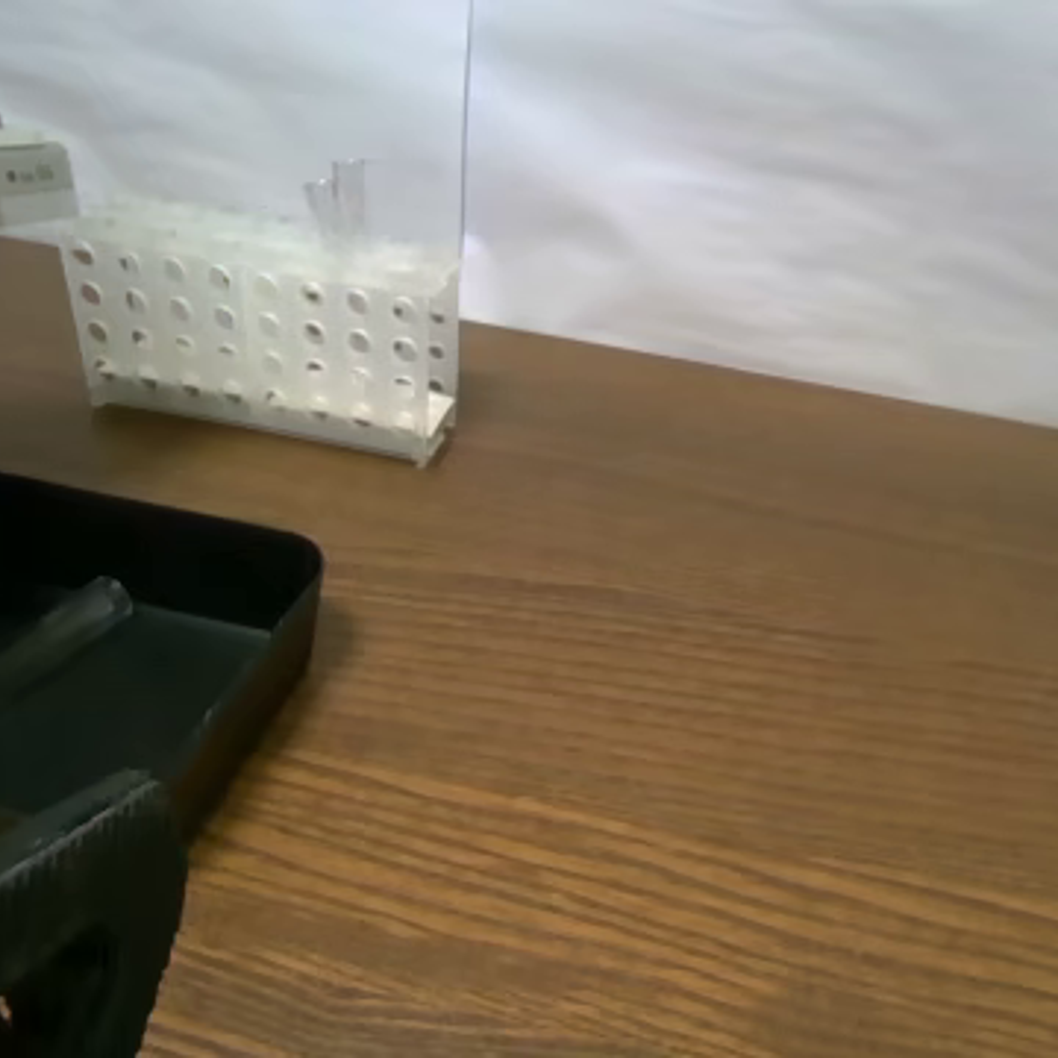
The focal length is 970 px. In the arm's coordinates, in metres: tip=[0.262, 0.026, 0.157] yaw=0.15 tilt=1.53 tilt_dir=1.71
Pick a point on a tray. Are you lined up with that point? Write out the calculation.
Tray: at (148, 692)
Going straight down, the gripper lands: below the image
Offset right in the image ≈ -0.157 m
Offset up in the image ≈ 0.186 m
Image right, in the arm's axes = (cos(yaw), sin(yaw)) = (cos(0.15), sin(0.15)) = (0.989, 0.149)
Image up, in the arm's axes = (-sin(yaw), cos(yaw)) = (-0.149, 0.989)
Move = offset right * image right + offset up * image up = -0.157 * (0.989, 0.149) + 0.186 * (-0.149, 0.989) = (-0.183, 0.161) m
Target = tip + move = (0.262, 0.026) + (-0.183, 0.161) = (0.079, 0.187) m
Length of the move = sqrt((-0.183)^2 + 0.161^2) = 0.244 m
Lined up (within 0.02 m)? 0.244 >= 0.02, so no
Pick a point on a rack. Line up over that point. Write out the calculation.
Rack: at (265, 333)
Going straight down, the gripper lands: below the image
Offset right in the image ≈ -0.180 m
Offset up in the image ≈ 0.378 m
Image right, in the arm's axes = (cos(yaw), sin(yaw)) = (cos(0.15), sin(0.15)) = (0.989, 0.149)
Image up, in the arm's axes = (-sin(yaw), cos(yaw)) = (-0.149, 0.989)
Move = offset right * image right + offset up * image up = -0.180 * (0.989, 0.149) + 0.378 * (-0.149, 0.989) = (-0.234, 0.347) m
Target = tip + move = (0.262, 0.026) + (-0.234, 0.347) = (0.028, 0.373) m
Length of the move = sqrt((-0.234)^2 + 0.347^2) = 0.419 m
Lined up before the move (within 0.02 m)? 0.419 >= 0.02, so no
